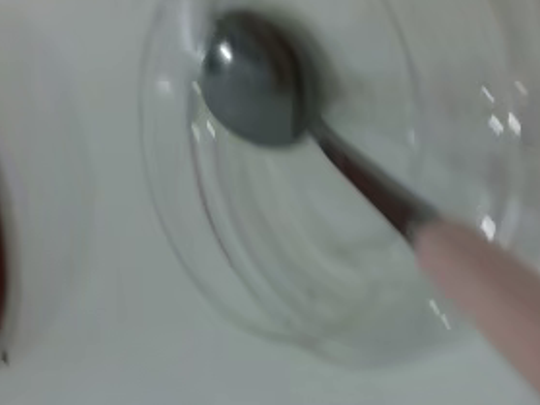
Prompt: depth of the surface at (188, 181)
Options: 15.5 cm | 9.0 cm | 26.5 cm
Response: 26.5 cm

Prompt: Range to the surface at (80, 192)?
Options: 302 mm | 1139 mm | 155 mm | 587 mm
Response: 302 mm

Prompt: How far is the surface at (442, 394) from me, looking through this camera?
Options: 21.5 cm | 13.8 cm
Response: 21.5 cm

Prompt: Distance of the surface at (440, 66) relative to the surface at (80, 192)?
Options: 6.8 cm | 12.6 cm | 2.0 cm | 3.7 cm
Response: 12.6 cm

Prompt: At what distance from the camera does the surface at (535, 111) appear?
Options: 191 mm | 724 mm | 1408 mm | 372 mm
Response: 191 mm

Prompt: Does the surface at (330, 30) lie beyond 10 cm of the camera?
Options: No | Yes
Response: Yes

